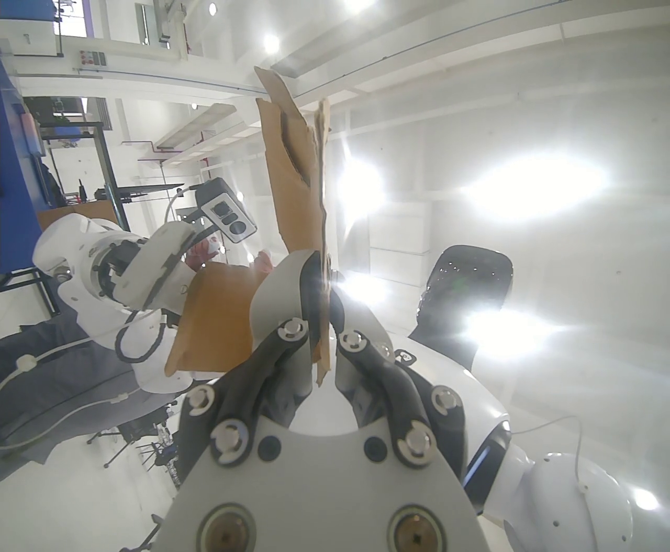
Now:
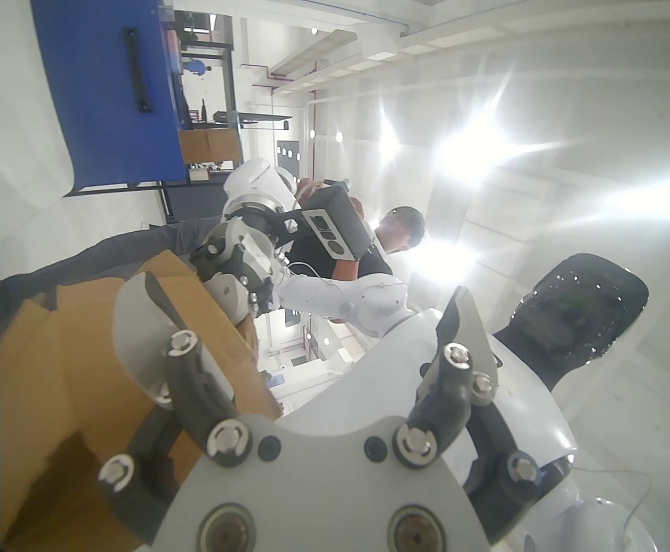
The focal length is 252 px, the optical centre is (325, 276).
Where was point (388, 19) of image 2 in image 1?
[260, 91]
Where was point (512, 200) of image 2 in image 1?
[401, 223]
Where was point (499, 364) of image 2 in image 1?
[413, 359]
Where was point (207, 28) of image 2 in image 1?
[80, 111]
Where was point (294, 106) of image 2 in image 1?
[188, 175]
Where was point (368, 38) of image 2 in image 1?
[246, 108]
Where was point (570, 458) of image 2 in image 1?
[506, 425]
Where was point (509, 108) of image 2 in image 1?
[377, 151]
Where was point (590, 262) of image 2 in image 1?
[460, 251]
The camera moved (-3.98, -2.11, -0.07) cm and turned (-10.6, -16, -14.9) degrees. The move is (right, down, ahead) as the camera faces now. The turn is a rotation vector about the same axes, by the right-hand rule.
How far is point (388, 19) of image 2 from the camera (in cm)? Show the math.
Match in image 1: (260, 91)
Lens distortion: too large to triangulate
Depth by eye: about 464.2 cm
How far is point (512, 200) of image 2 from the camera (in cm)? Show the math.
Match in image 1: (401, 223)
Lens distortion: small
Corrected for the turn = (401, 223) rotated by (10.6, 16, 14.9) degrees = (515, 197)
Parallax in x = 515 - 512 = 3 px, too small to triangulate
Depth by eye: about 407.7 cm
